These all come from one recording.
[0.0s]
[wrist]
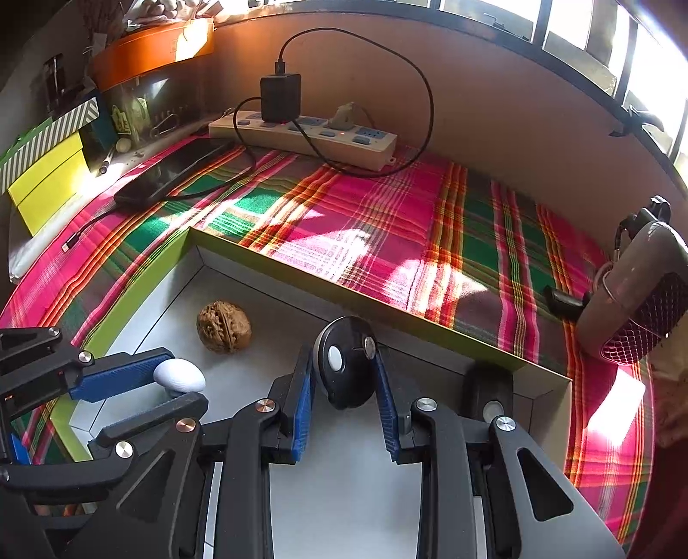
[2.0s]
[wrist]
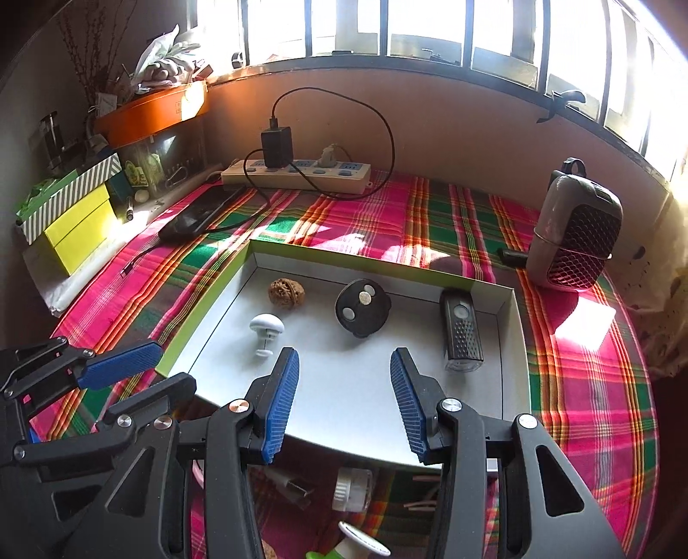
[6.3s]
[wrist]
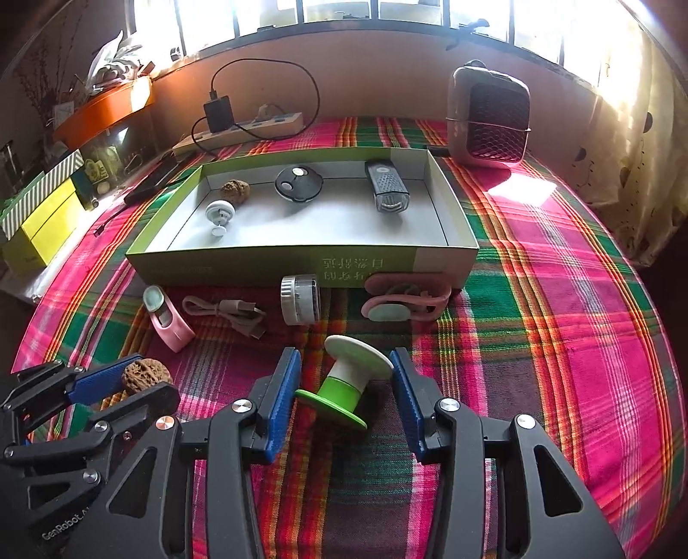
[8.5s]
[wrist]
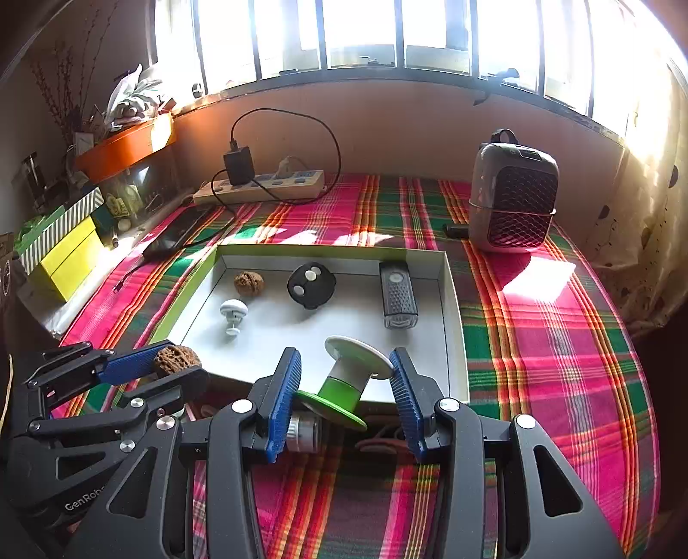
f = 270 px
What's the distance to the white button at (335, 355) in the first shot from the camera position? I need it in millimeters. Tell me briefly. It's 105 mm away.
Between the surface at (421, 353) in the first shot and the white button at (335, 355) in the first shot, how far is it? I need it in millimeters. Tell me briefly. Estimated: 52 mm.
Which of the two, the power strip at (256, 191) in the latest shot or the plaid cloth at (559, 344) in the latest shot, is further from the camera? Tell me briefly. The power strip lies farther out.
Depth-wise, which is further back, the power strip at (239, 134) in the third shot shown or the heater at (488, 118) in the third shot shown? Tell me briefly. the power strip
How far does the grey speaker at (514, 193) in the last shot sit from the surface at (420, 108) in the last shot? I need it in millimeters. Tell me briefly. They're about 274 mm apart.
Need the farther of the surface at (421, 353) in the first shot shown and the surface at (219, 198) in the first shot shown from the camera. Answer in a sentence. I think the surface at (219, 198) in the first shot shown.
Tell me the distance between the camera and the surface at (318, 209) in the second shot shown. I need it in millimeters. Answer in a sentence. The camera is 338 mm from the surface at (318, 209) in the second shot shown.
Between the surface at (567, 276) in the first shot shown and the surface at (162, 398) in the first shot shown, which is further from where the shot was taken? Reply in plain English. The surface at (567, 276) in the first shot shown, I'd say.
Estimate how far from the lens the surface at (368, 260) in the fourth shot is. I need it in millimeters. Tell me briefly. Roughly 252 mm from the viewpoint.
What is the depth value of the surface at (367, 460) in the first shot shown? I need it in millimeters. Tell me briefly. It's 105 mm away.
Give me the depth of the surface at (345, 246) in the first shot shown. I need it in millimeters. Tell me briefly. About 187 mm from the camera.
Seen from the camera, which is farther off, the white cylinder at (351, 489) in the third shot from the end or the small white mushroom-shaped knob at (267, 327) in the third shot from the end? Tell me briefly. the small white mushroom-shaped knob
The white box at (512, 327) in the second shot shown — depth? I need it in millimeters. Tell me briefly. About 176 mm from the camera.
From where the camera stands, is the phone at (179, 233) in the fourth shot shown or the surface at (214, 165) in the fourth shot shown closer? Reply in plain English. Going with the phone at (179, 233) in the fourth shot shown.
